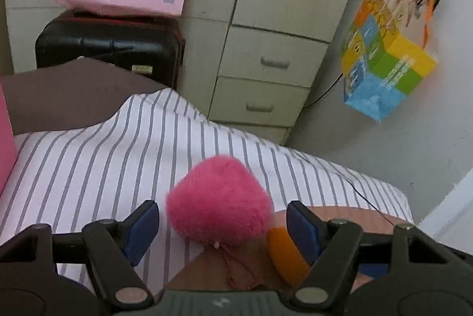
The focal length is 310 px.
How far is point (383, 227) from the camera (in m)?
0.234
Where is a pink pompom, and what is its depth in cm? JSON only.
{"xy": [219, 203], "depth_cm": 18.0}
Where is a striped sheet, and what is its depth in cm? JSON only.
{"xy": [71, 178], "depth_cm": 20.2}
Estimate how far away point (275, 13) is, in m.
0.855
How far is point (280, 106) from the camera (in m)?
1.107
